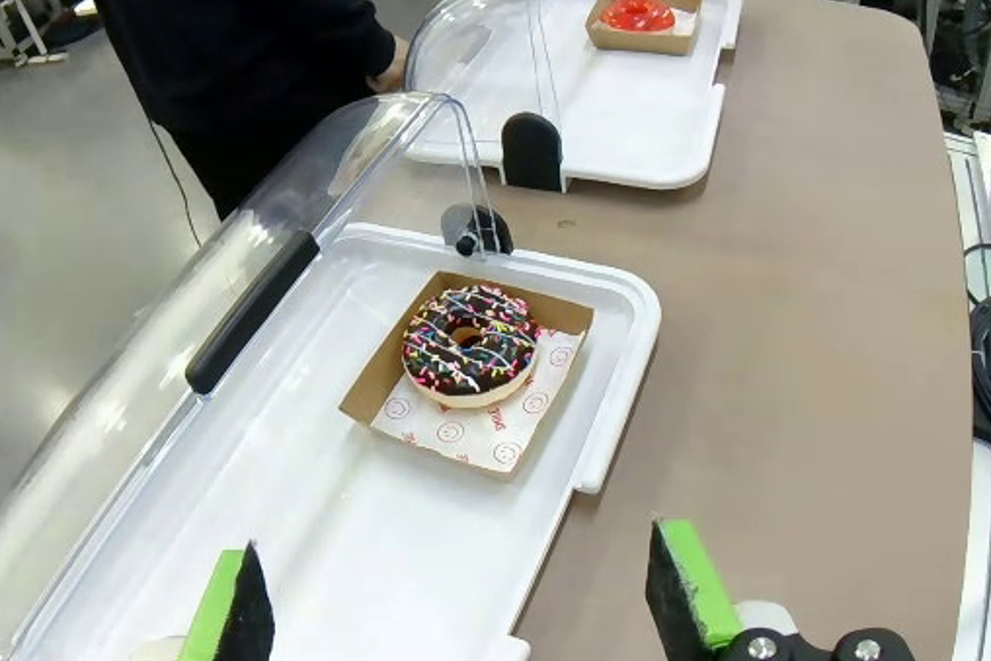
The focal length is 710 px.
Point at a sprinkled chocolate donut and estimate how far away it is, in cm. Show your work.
Location: (469, 351)
Opposite edges: (404, 346), (535, 346)
Apparent span = 535 - 404 = 131 px
Real span ≈ 8.9 cm
Distance = focal length × real span / apparent span = 710 × 8.9 / 131 = 48.2 cm
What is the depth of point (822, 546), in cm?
37.4
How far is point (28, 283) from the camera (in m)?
2.213
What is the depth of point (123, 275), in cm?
211.9
